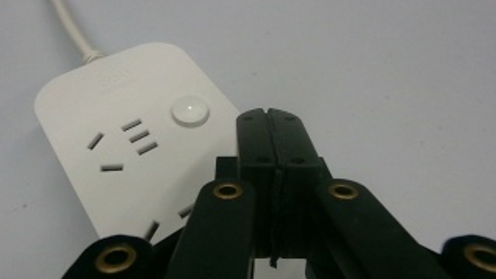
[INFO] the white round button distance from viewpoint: 5 in
